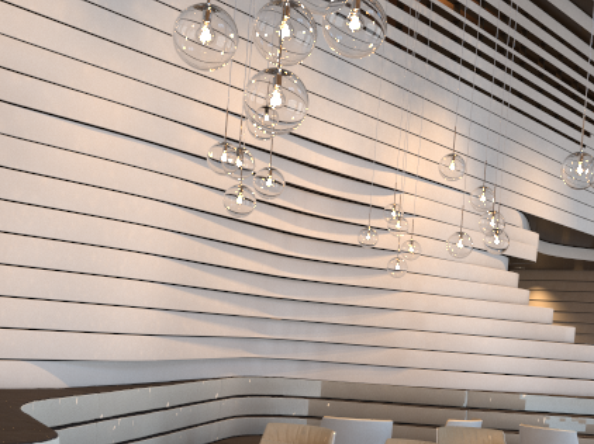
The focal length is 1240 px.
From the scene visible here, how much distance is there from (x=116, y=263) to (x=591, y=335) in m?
14.5

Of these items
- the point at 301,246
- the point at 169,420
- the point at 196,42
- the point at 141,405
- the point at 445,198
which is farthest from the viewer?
the point at 445,198

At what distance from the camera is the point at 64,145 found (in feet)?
25.1

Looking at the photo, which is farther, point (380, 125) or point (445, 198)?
point (445, 198)

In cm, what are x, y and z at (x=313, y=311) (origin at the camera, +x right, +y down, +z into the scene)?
(15, 81, 1128)

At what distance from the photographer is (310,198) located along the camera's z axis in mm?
10529

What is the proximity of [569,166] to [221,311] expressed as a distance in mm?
4690

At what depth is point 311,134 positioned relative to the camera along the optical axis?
33.0ft

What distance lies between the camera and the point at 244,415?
1098 cm

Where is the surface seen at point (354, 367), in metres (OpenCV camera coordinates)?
(0.53, 1.36, 11.56)

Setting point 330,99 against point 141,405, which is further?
point 330,99

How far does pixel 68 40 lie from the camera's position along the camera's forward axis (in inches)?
302

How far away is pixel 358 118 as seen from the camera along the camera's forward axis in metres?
10.7

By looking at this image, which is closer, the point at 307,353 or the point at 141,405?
the point at 141,405

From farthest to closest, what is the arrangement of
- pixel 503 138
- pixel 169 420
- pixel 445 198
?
pixel 503 138 → pixel 445 198 → pixel 169 420

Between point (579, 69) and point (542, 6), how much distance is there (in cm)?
161

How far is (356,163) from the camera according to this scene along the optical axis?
10812 millimetres

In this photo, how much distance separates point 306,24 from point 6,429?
2.51 meters

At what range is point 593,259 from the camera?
18.4 meters

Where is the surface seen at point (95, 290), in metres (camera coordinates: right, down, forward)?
(-1.25, 0.43, 7.89)

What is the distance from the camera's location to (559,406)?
39.2 feet

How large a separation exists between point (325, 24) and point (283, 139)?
6503mm

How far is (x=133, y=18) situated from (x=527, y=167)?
694cm
